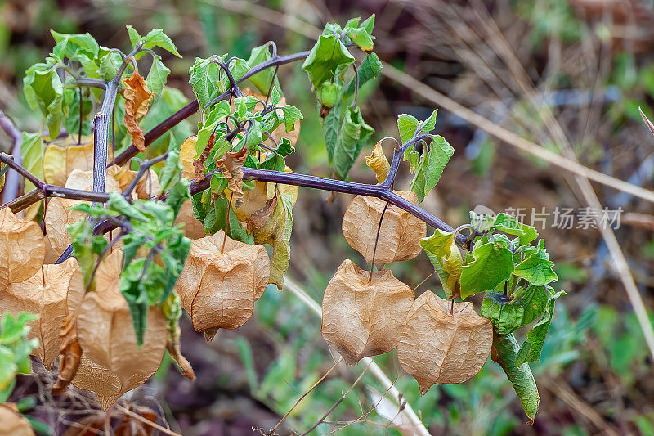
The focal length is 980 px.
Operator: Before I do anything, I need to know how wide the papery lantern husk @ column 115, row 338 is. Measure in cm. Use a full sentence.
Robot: The papery lantern husk @ column 115, row 338 is roughly 2.6 cm across.
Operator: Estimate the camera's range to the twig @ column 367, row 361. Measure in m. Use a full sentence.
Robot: The twig @ column 367, row 361 sits 0.431 m from the camera.
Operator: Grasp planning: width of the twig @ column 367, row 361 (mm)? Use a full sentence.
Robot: Side to side, the width of the twig @ column 367, row 361 is about 3 mm.
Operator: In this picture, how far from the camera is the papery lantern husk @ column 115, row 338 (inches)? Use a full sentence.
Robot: The papery lantern husk @ column 115, row 338 sits 11.1 in from the camera.
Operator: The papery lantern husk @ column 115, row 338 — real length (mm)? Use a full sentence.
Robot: At full length, the papery lantern husk @ column 115, row 338 measures close to 42 mm.
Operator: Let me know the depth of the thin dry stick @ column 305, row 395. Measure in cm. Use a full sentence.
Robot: The estimated depth of the thin dry stick @ column 305, row 395 from the camera is 37.0 cm.
